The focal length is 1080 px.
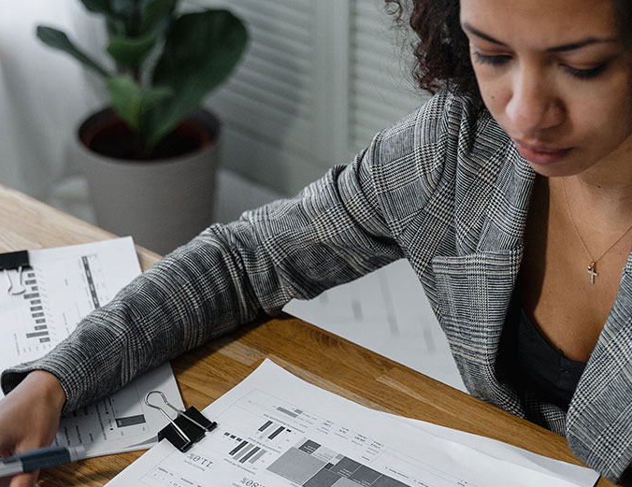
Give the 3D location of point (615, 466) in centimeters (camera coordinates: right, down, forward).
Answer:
(28, 21, 104)

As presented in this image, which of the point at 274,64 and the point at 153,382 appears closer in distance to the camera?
the point at 153,382

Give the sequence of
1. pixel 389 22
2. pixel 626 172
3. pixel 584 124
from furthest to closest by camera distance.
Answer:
1. pixel 389 22
2. pixel 626 172
3. pixel 584 124

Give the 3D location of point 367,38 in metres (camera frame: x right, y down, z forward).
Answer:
(0.13, -0.50, 2.67)

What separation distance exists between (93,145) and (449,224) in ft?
5.29

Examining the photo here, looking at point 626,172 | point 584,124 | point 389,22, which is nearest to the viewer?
point 584,124

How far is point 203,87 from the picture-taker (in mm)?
2518

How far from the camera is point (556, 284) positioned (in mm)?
1227

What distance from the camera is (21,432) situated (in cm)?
106

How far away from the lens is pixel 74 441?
109 cm

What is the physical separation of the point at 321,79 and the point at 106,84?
1.97 ft

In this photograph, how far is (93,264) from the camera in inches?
52.9

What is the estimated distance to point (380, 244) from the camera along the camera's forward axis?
51.4 inches

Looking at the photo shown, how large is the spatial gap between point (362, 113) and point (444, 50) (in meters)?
1.57

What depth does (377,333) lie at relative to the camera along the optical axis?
2.58 m

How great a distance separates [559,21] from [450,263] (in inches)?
14.9

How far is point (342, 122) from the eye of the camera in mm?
2823

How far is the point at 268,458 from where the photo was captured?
1047 millimetres

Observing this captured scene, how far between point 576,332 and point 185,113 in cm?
148

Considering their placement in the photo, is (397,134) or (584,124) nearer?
(584,124)

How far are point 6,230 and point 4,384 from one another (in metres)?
0.33

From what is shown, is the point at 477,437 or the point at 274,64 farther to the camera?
the point at 274,64

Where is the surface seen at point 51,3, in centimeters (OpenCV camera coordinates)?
(-65, -60, 266)
